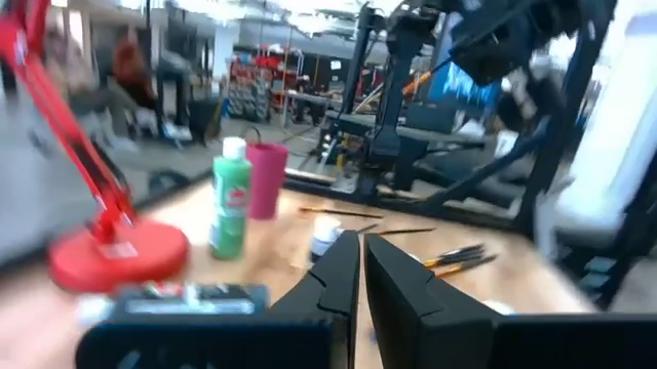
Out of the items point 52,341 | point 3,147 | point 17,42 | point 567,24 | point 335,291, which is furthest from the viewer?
point 3,147

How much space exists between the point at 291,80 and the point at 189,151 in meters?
1.359

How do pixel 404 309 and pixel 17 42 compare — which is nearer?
pixel 404 309

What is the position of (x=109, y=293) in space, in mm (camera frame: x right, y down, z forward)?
(-221, 106, 328)

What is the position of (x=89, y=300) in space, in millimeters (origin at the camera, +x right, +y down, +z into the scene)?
(-225, 105, 306)

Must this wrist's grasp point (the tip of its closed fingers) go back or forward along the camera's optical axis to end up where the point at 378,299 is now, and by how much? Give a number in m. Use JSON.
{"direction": "back", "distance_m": 0.023}

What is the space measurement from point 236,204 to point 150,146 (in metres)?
3.125

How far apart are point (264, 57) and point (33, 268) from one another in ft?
12.033

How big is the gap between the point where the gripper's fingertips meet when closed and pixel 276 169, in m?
0.485

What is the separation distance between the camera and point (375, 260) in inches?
3.48

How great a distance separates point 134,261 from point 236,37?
12.422 feet

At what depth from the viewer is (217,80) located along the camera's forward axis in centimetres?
370.6

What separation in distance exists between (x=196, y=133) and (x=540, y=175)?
3477 millimetres

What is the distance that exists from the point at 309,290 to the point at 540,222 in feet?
2.473

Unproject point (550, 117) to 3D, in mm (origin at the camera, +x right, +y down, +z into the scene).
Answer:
(440, -141, 662)

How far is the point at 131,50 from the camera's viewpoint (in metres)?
3.242

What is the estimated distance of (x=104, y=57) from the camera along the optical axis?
315.0 centimetres

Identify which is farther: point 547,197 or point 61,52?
point 61,52

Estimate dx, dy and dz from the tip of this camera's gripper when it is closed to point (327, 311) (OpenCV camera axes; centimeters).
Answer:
(-1.1, 0.3, -5.0)

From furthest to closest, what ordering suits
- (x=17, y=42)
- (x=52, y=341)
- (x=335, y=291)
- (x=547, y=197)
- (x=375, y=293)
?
1. (x=547, y=197)
2. (x=17, y=42)
3. (x=52, y=341)
4. (x=375, y=293)
5. (x=335, y=291)

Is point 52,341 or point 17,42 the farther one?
point 17,42

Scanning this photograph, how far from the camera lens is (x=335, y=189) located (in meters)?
0.678

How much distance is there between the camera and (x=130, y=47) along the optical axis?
10.608ft

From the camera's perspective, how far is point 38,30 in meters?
0.349

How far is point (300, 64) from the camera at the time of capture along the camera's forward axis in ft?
11.896

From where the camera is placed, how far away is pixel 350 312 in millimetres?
62

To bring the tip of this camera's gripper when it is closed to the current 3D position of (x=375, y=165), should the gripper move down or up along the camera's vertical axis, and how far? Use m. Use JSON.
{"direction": "up", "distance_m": 0.068}
